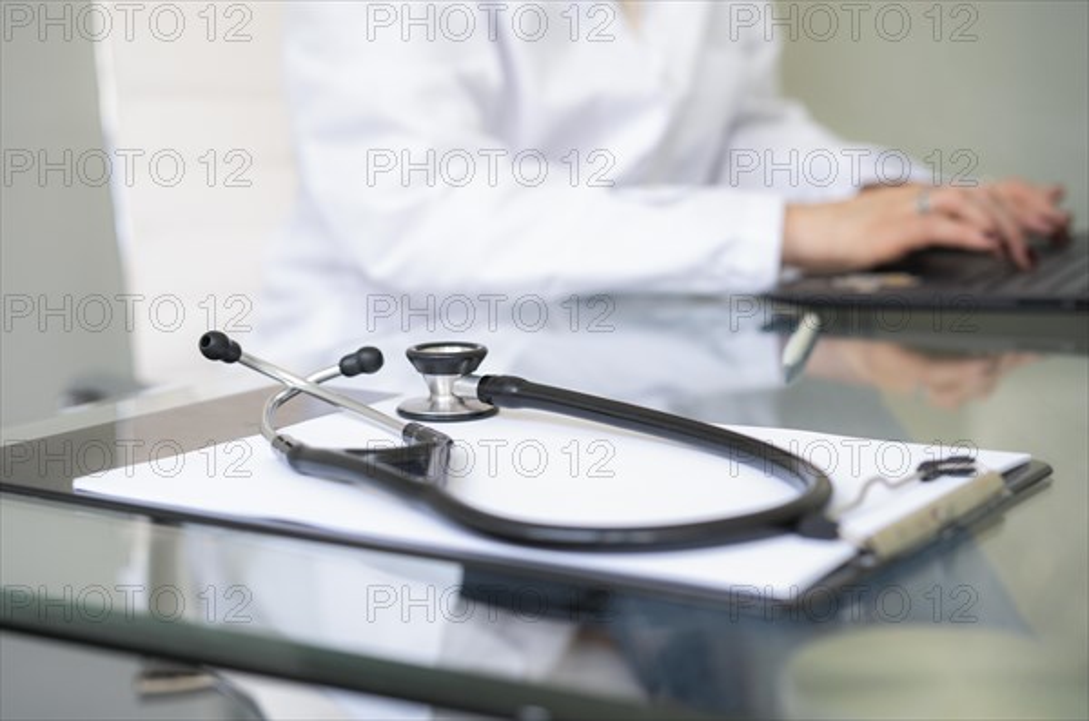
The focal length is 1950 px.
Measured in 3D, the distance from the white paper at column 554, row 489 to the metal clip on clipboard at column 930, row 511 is 13 centimeters.
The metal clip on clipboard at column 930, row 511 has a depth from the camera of 67 centimeters.
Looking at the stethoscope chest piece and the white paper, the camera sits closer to the white paper.
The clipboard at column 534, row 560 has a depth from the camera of 64 centimeters.
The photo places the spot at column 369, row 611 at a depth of 61 centimeters.
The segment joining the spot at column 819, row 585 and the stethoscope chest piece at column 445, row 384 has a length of 26 centimeters.
